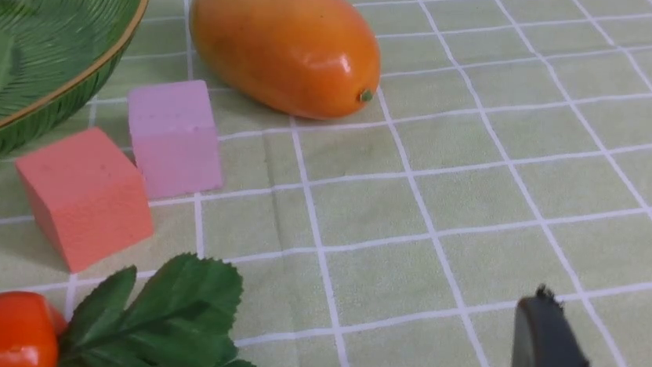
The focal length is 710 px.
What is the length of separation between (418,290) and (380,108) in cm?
11.9

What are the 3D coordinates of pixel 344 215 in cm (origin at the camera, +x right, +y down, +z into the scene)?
(0.8, 1.4, 30.6)

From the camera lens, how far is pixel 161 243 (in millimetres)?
293

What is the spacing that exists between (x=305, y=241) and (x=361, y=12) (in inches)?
7.75

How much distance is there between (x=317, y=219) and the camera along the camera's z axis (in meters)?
0.304

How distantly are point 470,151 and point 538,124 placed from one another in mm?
43

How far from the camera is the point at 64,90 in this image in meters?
0.307

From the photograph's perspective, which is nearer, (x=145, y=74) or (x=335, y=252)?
(x=335, y=252)

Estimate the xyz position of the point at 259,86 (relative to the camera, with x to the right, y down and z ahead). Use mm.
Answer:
(-32, -46, 340)

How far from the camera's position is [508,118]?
35.6 centimetres

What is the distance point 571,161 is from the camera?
33.2cm

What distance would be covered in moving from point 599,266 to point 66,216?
0.680 feet

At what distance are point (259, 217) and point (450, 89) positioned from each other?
13.4 centimetres

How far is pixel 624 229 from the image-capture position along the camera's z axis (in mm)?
300

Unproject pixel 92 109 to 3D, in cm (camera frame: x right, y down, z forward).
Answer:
(-11.7, -3.7, 36.0)

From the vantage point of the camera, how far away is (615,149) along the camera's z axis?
0.338 metres

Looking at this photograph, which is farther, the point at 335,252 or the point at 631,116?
the point at 631,116

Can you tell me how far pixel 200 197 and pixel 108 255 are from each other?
0.047 metres

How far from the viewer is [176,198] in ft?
1.029

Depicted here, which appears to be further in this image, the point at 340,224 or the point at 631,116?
the point at 631,116

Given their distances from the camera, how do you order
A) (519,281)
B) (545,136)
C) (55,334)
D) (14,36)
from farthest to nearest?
1. (14,36)
2. (545,136)
3. (519,281)
4. (55,334)

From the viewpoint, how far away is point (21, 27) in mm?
419

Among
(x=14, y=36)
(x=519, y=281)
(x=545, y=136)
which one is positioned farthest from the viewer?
(x=14, y=36)
